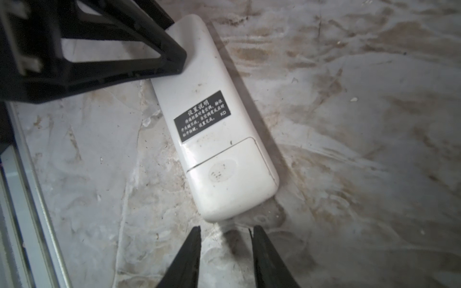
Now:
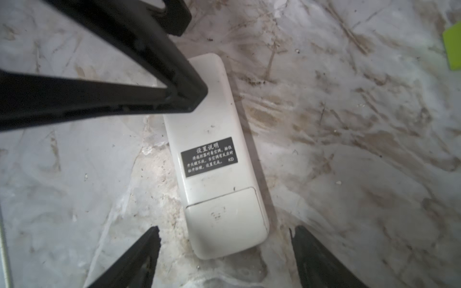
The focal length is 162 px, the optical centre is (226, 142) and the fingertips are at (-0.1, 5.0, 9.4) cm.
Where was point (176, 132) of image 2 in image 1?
[167, 100]
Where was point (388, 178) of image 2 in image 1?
[420, 76]
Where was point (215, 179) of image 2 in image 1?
[210, 137]
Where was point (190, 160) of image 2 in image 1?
[183, 124]
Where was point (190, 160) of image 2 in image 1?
[183, 125]
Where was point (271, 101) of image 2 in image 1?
[258, 35]
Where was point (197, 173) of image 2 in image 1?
[191, 136]
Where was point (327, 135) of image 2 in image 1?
[330, 51]
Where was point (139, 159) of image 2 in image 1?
[142, 131]
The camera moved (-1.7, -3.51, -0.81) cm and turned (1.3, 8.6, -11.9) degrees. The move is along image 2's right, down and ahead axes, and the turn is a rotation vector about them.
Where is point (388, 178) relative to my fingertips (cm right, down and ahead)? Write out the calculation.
Match in image 1: (420, 76)
Lens distortion: small, but non-square pixels can throw off triangulation
Depth ≈ 11.7 cm
Right of the camera ≈ 11.7 cm
Down from the camera ≈ 2.4 cm
From the fingertips = (right, down, depth) − fingertips = (11.7, 2.4, 11.7) − (-0.1, 5.0, 9.4) = (11.8, -2.6, 2.3) cm
Between the fingers? no
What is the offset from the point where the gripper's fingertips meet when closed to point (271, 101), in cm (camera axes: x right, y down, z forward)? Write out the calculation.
Match in image 1: (258, 35)
Lens distortion: small
With the camera's turn undone = (258, 35) rotated by (-1.3, -8.6, 11.9) degrees = (253, 49)
Shift in y = 49 − 101 = -52 px
Pixels from centre = 49 − 142 = -93 px
Depth = (focal length × move down − pixels from centre × move ahead) / shift = (162 × (-3.51) − (-93) × (-0.81)) / (-52) = (-568.62 − 75.33) / (-52) = -643.95 / (-52) = 12.4 cm
Right of the camera ≈ 3.4 cm
Down from the camera ≈ -2.9 cm
From the fingertips = (right, down, depth) − fingertips = (3.4, -2.9, 12.4) − (-0.1, 5.0, 9.4) = (3.5, -7.9, 3.0) cm
Between the fingers? no
